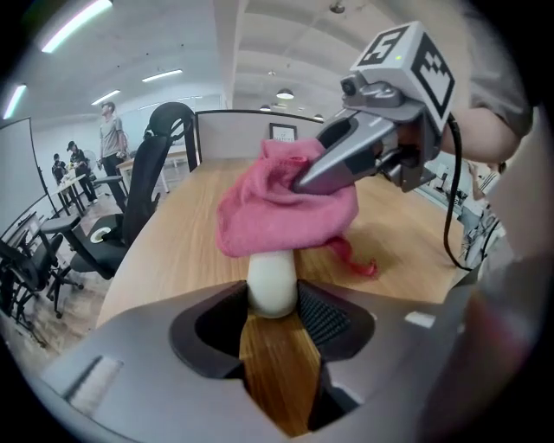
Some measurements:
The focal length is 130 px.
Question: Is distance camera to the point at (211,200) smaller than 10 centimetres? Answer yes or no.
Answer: No.

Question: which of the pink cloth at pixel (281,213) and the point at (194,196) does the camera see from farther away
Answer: The point at (194,196).

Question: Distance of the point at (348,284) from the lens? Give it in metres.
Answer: 0.121 metres.

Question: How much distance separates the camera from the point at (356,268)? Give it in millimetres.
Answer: 136 millimetres.

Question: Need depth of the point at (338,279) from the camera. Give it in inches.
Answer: 4.9 inches.

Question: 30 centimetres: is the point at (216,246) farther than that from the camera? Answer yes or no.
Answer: No.

